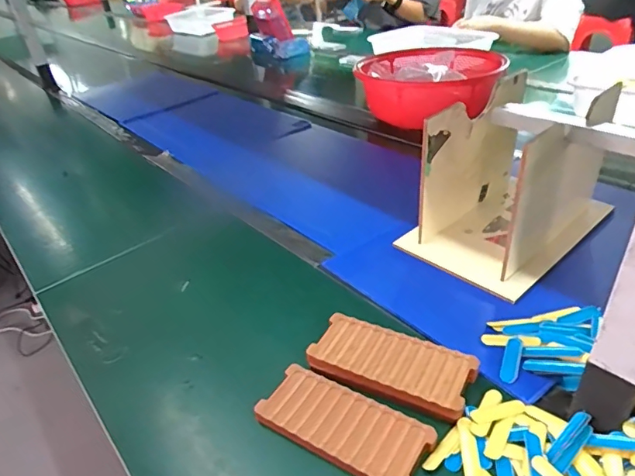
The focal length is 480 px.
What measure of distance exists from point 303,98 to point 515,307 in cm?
95.5

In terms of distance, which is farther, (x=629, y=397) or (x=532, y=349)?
(x=532, y=349)

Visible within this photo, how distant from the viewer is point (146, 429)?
1.700ft

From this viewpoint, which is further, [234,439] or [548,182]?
[548,182]

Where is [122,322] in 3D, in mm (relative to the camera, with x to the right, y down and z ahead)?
(-273, 119, 666)

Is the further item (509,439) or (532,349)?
(532,349)

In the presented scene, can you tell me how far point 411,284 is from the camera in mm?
691

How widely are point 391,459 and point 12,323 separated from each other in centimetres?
189.7

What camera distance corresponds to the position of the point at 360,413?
1.630ft

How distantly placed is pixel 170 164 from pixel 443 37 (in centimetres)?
115.7

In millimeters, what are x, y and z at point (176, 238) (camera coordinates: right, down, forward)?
(-239, 1, 812)

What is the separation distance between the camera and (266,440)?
492mm

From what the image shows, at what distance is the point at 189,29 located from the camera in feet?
7.389

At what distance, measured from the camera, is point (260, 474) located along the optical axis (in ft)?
1.522

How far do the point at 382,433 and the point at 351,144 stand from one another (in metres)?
0.855

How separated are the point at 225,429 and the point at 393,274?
0.328 metres

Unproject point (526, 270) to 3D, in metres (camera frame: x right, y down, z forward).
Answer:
(0.291, 0.045, 0.680)

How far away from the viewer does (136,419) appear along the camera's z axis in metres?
0.533

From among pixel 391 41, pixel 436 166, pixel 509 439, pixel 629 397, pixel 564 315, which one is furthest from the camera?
pixel 391 41

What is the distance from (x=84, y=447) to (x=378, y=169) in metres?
1.372

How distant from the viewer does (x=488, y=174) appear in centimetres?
81.9

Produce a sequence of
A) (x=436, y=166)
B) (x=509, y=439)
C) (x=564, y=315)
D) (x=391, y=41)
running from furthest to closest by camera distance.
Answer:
(x=391, y=41)
(x=436, y=166)
(x=564, y=315)
(x=509, y=439)

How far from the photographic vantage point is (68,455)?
63.80 inches
